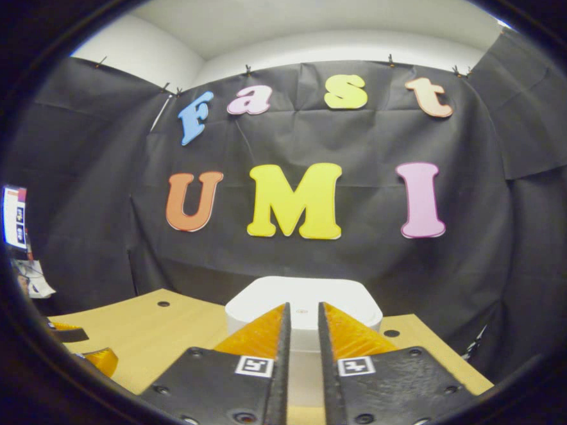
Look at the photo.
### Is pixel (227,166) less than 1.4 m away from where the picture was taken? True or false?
True

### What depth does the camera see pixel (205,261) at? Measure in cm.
I'd estimate 82.3 cm.

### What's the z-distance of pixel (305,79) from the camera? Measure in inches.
Roughly 31.9 in.

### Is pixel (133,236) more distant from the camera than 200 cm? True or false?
False

